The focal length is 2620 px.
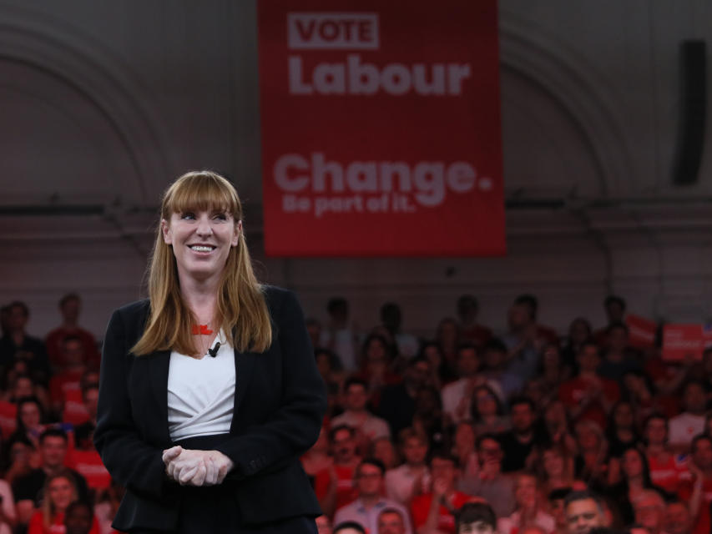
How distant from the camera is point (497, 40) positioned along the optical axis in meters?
16.8

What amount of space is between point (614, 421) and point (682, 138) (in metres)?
7.43

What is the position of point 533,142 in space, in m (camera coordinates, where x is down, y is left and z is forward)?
(-1.13, -1.61, 23.67)

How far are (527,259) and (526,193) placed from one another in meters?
0.67

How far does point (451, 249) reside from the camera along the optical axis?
53.7 feet

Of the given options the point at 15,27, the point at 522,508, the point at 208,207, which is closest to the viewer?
the point at 208,207

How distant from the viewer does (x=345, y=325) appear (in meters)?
19.7

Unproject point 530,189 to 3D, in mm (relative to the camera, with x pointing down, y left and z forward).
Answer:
(-692, -1563, 23453)

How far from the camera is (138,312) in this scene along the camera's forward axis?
5.06 meters

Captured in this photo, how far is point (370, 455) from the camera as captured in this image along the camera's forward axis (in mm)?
14758

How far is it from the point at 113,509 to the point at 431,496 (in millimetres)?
1691

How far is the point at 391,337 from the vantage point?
18678 mm

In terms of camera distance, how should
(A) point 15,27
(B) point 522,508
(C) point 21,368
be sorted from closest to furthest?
1. (B) point 522,508
2. (C) point 21,368
3. (A) point 15,27

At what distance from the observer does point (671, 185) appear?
75.1ft

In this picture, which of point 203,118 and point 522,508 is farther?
point 203,118

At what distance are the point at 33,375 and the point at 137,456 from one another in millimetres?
12324

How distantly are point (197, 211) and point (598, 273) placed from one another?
61.6 feet

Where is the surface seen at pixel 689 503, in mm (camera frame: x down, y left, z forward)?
(1309, -1847, 14474)

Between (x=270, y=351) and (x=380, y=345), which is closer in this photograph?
(x=270, y=351)

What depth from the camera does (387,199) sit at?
1651cm

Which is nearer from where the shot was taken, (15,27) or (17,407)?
(17,407)

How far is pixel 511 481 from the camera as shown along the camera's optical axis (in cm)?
1420

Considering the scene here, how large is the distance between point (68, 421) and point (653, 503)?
12.5ft
